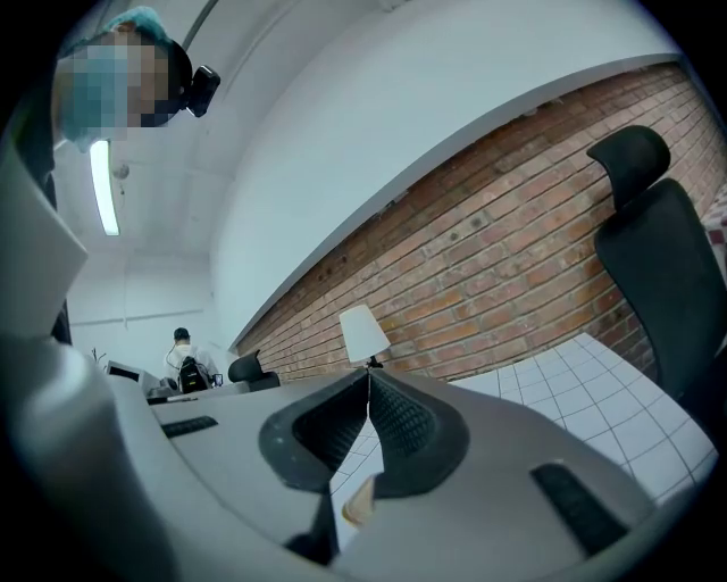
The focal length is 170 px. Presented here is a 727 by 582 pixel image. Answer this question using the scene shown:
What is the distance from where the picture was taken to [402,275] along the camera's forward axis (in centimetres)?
64.4

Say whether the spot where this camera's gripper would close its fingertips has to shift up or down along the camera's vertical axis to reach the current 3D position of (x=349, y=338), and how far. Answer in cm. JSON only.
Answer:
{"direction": "down", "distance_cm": 12.5}

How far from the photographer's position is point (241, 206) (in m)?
1.327

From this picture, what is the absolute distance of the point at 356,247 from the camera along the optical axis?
0.759 m

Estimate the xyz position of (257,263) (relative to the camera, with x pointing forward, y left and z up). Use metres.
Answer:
(1.097, 0.790, 0.173)

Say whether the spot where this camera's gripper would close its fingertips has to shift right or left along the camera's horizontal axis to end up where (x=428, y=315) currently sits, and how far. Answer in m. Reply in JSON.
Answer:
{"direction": "right", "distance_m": 0.225}

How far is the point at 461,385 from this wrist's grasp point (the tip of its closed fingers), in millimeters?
547

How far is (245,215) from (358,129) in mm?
1234

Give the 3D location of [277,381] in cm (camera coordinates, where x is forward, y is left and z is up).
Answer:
(81.1, 49.6, -51.6)

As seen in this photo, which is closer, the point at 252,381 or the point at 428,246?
the point at 428,246

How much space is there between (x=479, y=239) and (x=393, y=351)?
53.0 centimetres

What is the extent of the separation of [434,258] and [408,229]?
0.150 metres

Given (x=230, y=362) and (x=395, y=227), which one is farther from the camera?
(x=230, y=362)

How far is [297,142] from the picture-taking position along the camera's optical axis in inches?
30.86

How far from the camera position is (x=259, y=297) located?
110.7 cm

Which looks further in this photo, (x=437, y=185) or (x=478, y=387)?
(x=437, y=185)

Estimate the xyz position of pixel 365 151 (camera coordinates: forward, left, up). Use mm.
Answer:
(534, 11, 497)

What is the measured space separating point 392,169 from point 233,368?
138.1 cm

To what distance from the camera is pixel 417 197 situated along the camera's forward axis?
1.917 feet

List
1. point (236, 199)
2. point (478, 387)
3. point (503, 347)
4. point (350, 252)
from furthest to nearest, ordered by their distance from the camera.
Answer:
point (236, 199)
point (350, 252)
point (503, 347)
point (478, 387)

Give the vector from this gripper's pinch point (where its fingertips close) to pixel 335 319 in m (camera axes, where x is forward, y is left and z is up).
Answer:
(0.758, 0.160, -0.114)

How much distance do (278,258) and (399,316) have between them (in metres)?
0.726

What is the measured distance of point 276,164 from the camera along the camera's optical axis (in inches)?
36.07

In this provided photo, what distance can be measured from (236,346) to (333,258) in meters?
2.511

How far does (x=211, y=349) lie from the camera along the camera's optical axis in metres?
2.030

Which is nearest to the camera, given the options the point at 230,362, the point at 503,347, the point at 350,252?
the point at 503,347

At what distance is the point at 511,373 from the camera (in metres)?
0.378
